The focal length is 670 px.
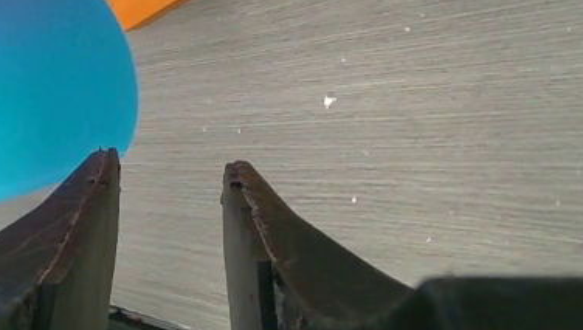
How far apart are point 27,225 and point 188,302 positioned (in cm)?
48.5

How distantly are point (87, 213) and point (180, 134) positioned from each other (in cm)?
40.6

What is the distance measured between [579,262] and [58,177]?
250 mm

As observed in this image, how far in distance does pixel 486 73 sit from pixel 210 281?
28.5 centimetres

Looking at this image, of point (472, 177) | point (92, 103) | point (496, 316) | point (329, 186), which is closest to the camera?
point (496, 316)

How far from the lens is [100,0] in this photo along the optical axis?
23.5 centimetres

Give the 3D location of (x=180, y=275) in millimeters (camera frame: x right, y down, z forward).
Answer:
(-93, 90, 558)

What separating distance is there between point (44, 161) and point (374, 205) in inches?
9.30

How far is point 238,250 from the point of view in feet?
0.350

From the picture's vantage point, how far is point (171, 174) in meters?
0.525

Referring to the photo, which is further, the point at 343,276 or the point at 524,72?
the point at 524,72

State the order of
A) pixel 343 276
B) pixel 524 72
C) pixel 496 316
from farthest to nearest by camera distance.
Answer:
pixel 524 72
pixel 343 276
pixel 496 316

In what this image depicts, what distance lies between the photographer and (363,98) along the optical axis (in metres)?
0.392

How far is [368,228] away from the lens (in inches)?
16.58

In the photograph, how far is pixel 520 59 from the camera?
0.332 metres

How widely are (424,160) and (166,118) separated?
0.210 meters

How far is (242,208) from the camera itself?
4.22 inches

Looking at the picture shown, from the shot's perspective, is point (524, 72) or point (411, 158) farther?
point (411, 158)

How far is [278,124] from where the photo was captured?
438 millimetres

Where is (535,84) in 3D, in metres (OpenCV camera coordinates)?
(0.112, -0.039, 0.331)

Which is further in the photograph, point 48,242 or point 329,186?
point 329,186

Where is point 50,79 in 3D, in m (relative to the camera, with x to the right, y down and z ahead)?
(-0.081, -0.028, 0.214)

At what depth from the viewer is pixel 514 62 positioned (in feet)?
1.097
